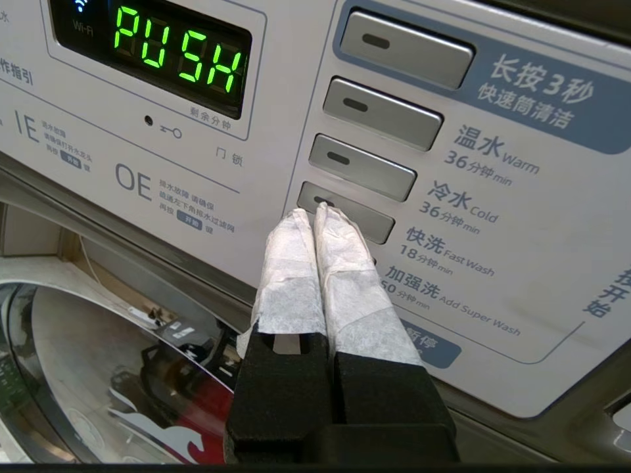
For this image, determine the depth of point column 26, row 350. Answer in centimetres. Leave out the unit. 43.7
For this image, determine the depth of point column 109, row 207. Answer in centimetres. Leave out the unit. 19.2
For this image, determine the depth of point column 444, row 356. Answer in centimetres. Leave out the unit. 16.9
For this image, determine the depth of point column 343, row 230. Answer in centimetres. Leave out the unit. 11.6
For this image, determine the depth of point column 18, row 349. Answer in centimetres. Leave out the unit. 43.0
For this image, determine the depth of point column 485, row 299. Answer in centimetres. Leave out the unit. 14.9
